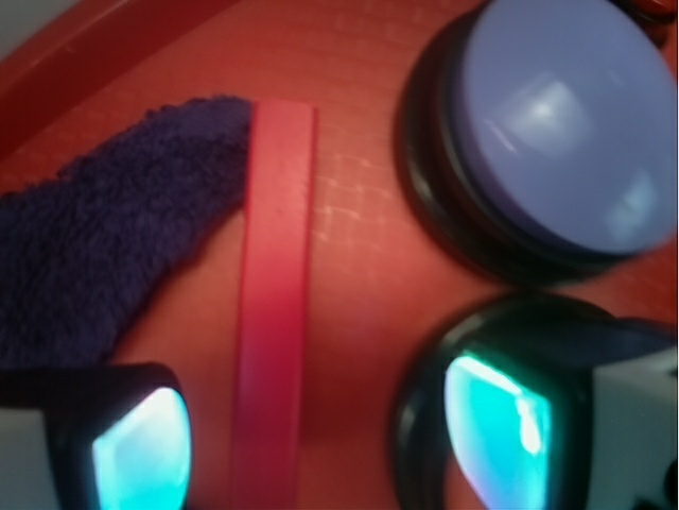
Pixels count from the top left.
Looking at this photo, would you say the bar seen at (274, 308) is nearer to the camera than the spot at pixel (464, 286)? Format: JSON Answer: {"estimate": true}
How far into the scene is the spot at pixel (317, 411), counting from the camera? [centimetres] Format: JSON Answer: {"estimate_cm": 10.2}
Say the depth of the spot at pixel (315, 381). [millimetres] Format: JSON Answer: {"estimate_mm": 103}
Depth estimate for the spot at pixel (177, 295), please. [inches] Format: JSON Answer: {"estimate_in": 4.0}
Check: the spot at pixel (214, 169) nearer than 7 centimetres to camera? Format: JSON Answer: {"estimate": false}
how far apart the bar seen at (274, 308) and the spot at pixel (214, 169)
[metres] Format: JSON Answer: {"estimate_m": 0.045}
